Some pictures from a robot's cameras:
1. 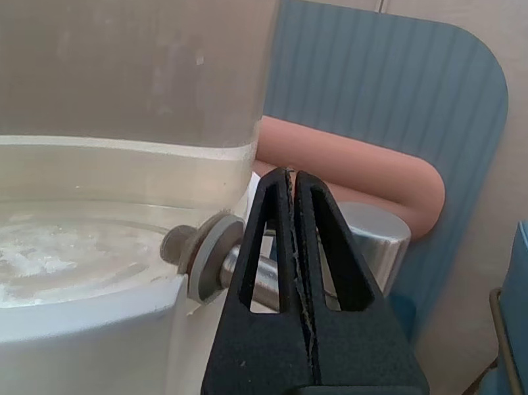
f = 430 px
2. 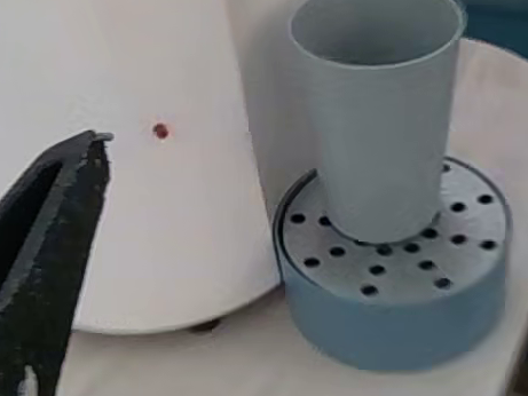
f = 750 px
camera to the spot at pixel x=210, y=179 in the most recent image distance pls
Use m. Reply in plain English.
Roughly 0.359 m.
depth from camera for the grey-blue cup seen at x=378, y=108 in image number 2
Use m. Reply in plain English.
I'd say 0.321 m.
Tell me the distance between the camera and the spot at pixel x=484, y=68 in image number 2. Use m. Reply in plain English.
0.610 m from the camera.
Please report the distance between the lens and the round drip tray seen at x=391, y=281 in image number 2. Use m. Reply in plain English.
0.365 m, roughly.
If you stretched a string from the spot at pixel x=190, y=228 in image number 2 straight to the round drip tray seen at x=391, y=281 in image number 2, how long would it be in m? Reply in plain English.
About 0.102 m apart.
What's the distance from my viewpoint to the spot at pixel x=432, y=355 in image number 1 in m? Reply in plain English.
I'd estimate 1.149 m.
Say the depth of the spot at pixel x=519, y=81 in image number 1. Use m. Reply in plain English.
Estimated at 0.855 m.
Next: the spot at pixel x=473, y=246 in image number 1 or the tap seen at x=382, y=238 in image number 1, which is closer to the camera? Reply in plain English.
The nearer one is the tap seen at x=382, y=238 in image number 1.
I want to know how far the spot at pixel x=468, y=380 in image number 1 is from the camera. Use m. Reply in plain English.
Close to 1.141 m.
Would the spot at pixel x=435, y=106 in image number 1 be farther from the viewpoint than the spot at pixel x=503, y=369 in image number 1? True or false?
true
